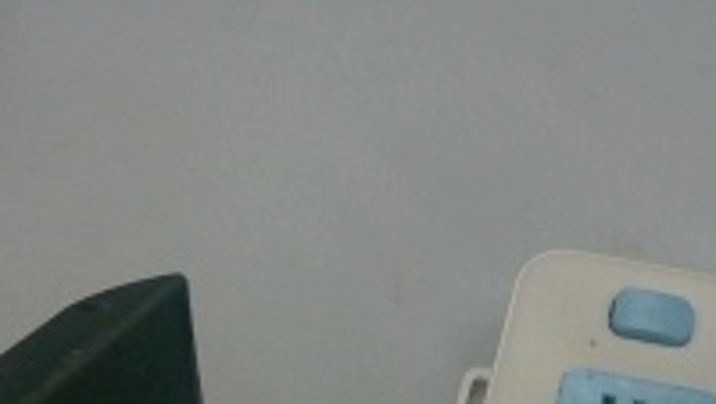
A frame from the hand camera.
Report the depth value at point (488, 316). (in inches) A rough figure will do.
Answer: 8
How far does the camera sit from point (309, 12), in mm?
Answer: 294
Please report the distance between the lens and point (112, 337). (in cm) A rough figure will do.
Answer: 8
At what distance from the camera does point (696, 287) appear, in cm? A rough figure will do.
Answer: 17
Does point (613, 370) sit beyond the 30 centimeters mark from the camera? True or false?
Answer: False.
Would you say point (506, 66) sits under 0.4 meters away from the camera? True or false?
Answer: True.
